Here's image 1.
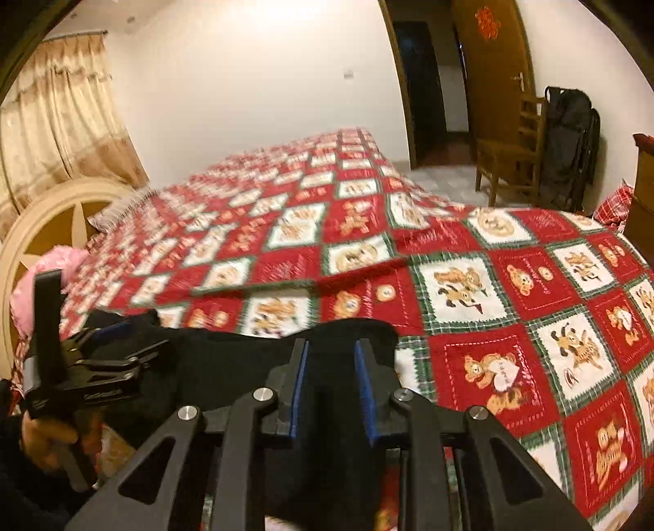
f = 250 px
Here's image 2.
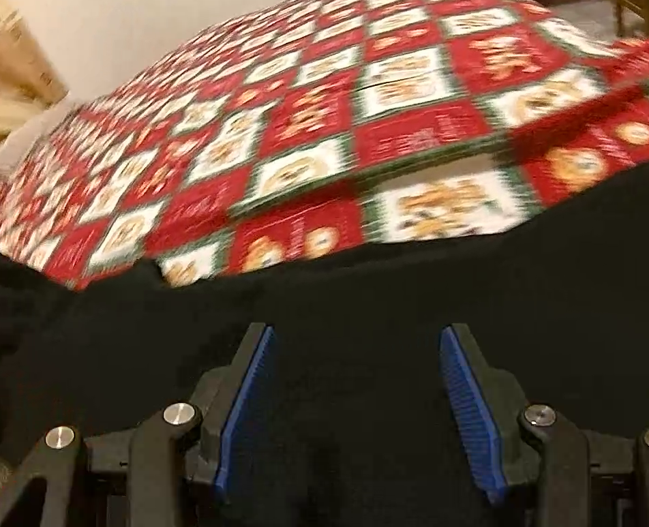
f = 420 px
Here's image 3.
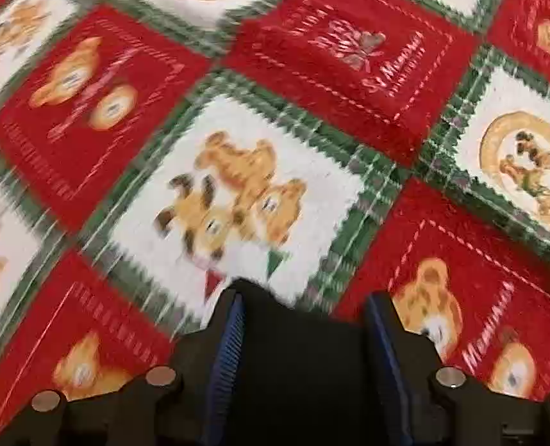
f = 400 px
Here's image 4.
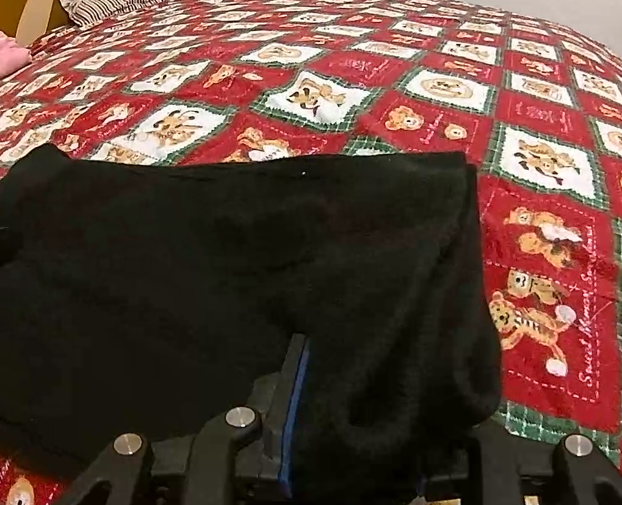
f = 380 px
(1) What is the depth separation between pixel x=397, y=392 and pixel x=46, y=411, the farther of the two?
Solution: 2.8 cm
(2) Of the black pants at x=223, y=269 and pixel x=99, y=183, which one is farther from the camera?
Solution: Pixel x=99, y=183
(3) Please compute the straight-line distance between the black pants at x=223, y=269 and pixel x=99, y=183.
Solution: 9.9 cm
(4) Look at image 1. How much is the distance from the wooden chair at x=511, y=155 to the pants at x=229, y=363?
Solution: 186.1 cm
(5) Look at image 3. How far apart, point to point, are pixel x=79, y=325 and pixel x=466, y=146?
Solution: 16.7 cm
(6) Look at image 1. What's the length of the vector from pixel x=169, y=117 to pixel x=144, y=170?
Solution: 59.5 cm
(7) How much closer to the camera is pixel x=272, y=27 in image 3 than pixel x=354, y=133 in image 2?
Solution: 15.5 cm
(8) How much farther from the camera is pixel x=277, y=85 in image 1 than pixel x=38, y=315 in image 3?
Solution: 156.7 cm
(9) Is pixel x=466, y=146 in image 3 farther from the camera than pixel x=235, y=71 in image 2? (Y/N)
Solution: N
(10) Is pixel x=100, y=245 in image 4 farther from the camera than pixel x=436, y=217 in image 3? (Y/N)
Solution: Y
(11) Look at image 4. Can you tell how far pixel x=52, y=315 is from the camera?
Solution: 14.0 cm
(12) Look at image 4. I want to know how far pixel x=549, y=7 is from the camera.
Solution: 134.3 cm
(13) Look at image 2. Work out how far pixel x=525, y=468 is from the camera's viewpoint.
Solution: 6.3 cm
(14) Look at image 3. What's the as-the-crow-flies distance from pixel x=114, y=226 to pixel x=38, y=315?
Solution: 5.1 cm
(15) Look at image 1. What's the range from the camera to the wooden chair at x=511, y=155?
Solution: 118.3 cm
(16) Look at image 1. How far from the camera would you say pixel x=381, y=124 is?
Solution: 197.5 cm
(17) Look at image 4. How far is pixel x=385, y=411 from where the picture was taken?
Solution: 8.4 cm
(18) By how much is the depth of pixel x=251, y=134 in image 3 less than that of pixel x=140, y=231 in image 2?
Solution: 22.4 cm
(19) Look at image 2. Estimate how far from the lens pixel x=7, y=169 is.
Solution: 130.7 cm
